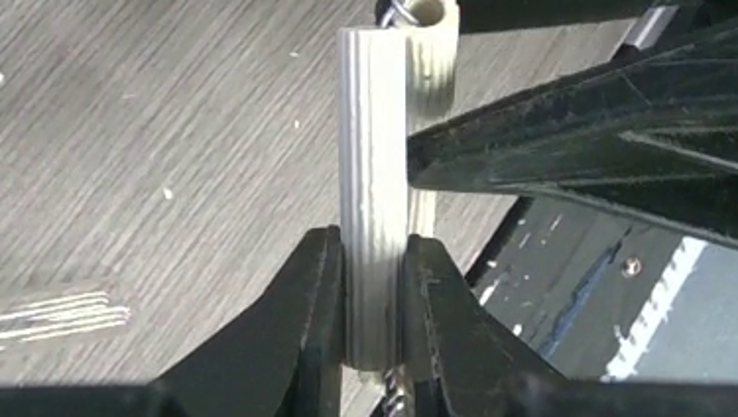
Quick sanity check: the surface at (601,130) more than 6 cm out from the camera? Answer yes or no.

Yes.

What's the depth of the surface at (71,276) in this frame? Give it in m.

It's 0.253 m away.

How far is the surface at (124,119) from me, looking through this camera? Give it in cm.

Maybe 25.0 cm.

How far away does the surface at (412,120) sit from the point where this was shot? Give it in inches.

About 5.7 in from the camera.

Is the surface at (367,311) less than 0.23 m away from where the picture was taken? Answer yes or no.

Yes.

